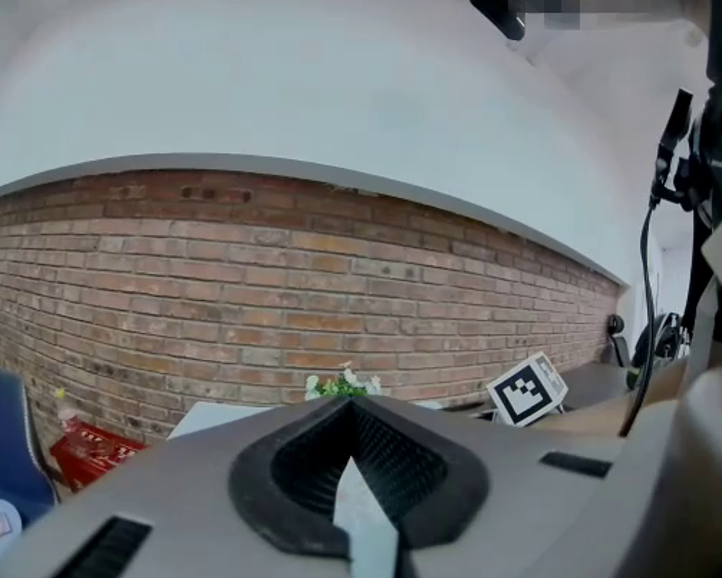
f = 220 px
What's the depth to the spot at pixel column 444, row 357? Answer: 73.6 centimetres
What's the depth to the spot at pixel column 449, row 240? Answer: 73.7 centimetres
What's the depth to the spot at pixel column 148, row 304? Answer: 46.6 centimetres
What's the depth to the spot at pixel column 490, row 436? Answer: 6.4 centimetres
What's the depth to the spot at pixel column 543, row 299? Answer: 91.0 centimetres
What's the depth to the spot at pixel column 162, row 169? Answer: 46.4 centimetres
